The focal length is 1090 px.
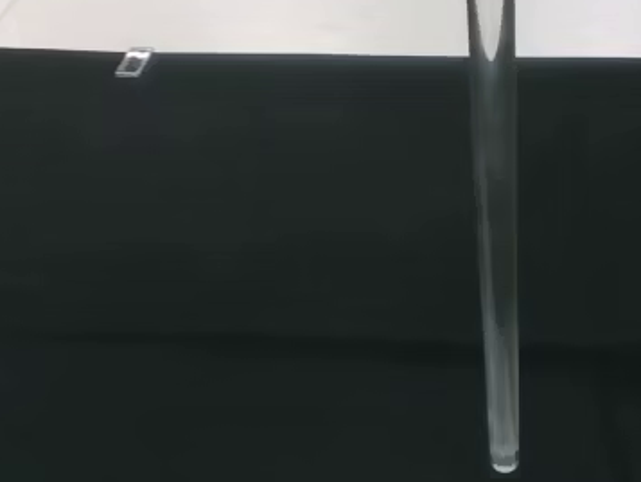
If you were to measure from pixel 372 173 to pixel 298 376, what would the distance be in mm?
203

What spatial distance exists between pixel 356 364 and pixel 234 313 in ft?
0.276

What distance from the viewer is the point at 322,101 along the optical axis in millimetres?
836

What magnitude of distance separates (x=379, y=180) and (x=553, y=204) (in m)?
0.119

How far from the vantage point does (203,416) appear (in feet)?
1.892

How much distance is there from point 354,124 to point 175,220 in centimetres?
16.4

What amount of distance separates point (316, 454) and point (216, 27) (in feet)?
7.013

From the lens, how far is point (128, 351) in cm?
62.1

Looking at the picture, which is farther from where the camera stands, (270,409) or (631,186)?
(631,186)

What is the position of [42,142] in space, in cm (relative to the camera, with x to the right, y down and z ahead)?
(-20.0, -7.1, 80.8)

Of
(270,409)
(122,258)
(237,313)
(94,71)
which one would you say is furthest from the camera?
(94,71)

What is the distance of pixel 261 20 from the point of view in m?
2.596

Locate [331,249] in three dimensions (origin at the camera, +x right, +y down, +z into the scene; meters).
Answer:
(0.007, 0.005, 0.686)

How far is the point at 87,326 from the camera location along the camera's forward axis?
0.640m

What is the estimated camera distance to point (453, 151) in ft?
2.521

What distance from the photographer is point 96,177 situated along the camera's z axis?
0.767 metres

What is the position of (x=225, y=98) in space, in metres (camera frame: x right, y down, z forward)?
(-0.073, -0.110, 0.849)

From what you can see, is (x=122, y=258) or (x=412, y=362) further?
(x=122, y=258)

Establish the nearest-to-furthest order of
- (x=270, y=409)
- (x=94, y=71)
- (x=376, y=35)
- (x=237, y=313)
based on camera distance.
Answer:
1. (x=270, y=409)
2. (x=237, y=313)
3. (x=94, y=71)
4. (x=376, y=35)

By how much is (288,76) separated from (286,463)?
40.4 cm

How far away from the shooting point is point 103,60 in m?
0.909

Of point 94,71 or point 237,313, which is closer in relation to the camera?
point 237,313

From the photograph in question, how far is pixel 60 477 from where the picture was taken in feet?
1.806
